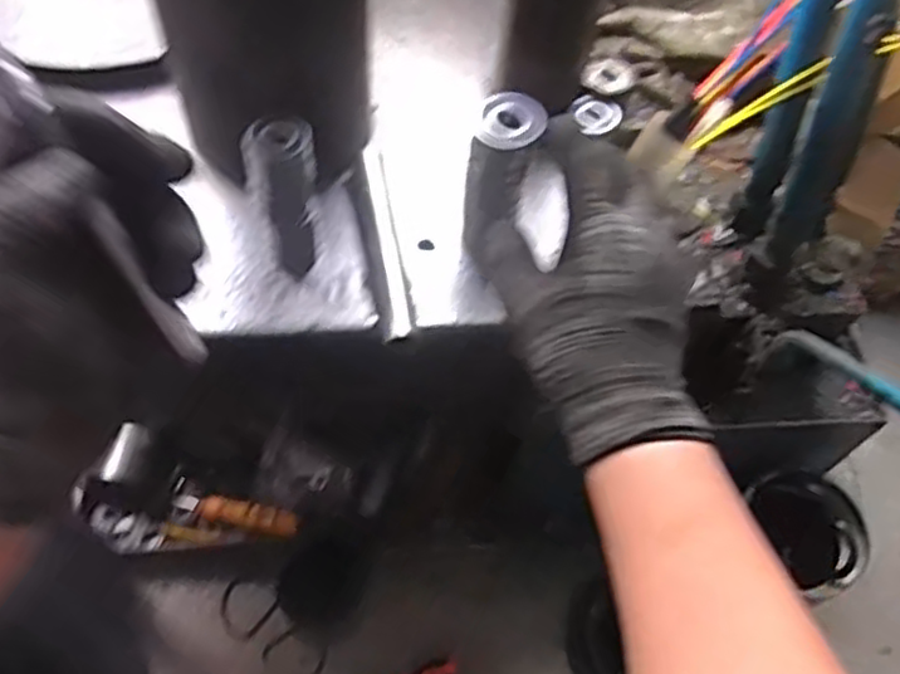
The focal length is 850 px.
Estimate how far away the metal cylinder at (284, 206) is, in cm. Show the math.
Endpoints: (276, 118), (295, 280)
Actual size ≈ 9.9 cm
Size in the image = √((295 - 276)² + (280 - 118)²) = 163 px
Distance from the camera = focal length · actual size / size in the image = 850 · 9.9 / 163 = 51.6 cm
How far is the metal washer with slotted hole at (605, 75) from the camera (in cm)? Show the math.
Endpoints: (580, 77), (637, 77)
Actual size ≈ 4.1 cm
Size in the image = 637 - 580 = 57 px
Distance from the camera = focal length · actual size / size in the image = 850 · 4.1 / 57 = 61.1 cm
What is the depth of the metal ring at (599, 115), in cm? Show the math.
Endpoints: (570, 110), (623, 111)
Actual size ≈ 3.7 cm
Size in the image = √((623 - 570)² + (111 - 110)²) = 53 px
Distance from the camera = focal length · actual size / size in the image = 850 · 3.7 / 53 = 59.3 cm
